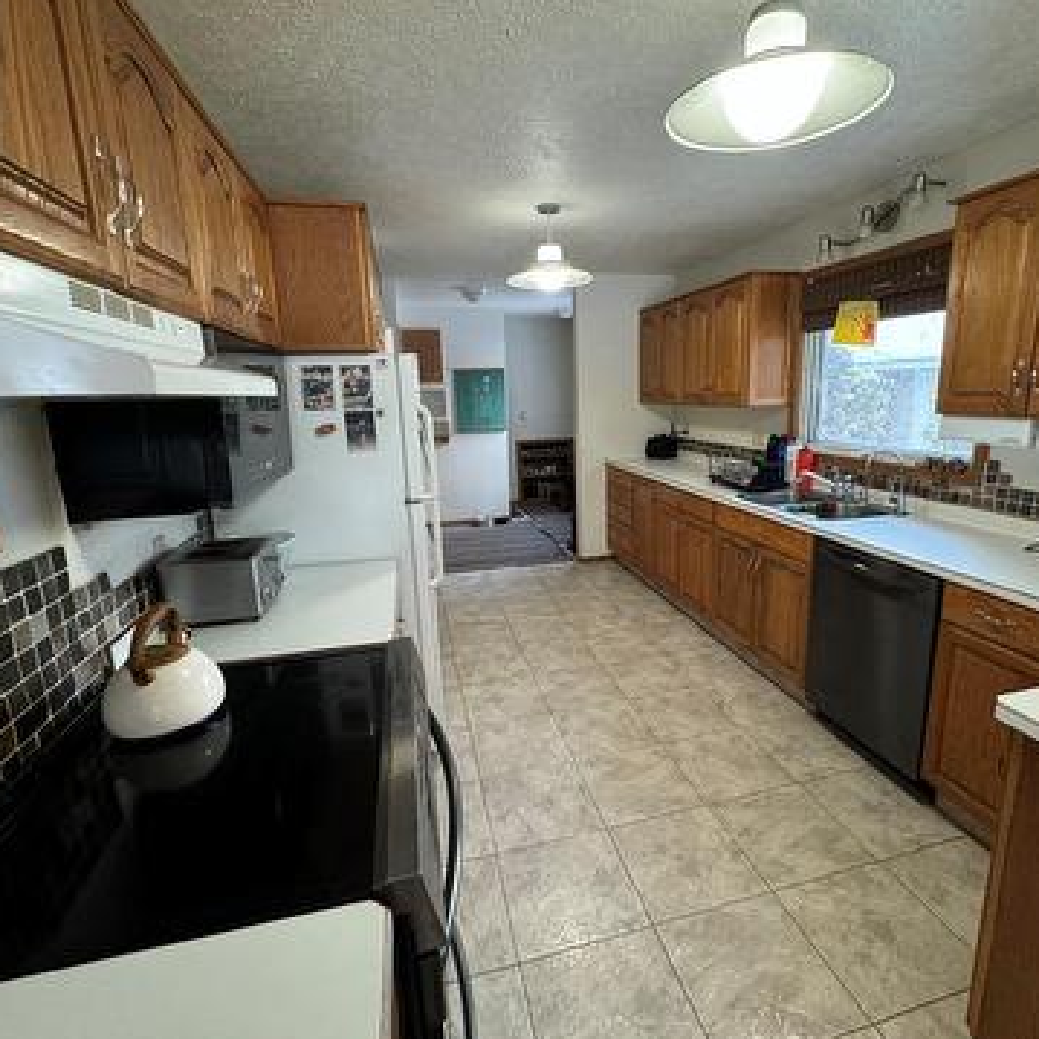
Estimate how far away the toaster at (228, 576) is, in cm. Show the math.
Endpoints: (156, 575), (285, 575)
Actual size ≈ 37.3 cm
Size in the image = 285 - 156 = 129 px
Focal length ≈ 580 px
Depth = focal length × actual size / size in the image = 580 × 37.3 / 129 = 167.7 cm
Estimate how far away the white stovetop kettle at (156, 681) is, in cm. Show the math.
Endpoints: (163, 603), (163, 738)
Actual size ≈ 25.2 cm
Size in the image = 738 - 603 = 135 px
Depth = focal length × actual size / size in the image = 580 × 25.2 / 135 = 108.3 cm
